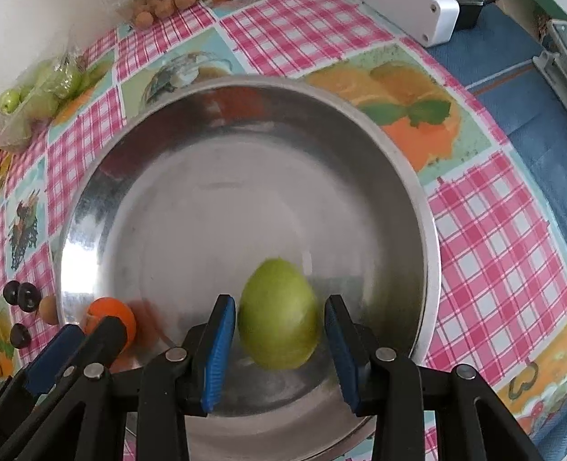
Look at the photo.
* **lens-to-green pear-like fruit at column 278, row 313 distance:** 11.5 centimeters
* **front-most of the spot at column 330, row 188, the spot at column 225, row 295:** the spot at column 225, row 295
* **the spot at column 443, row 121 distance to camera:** 15.3 centimeters
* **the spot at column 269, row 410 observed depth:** 13.1 centimeters
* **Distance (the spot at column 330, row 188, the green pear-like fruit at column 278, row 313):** 7.6 centimeters
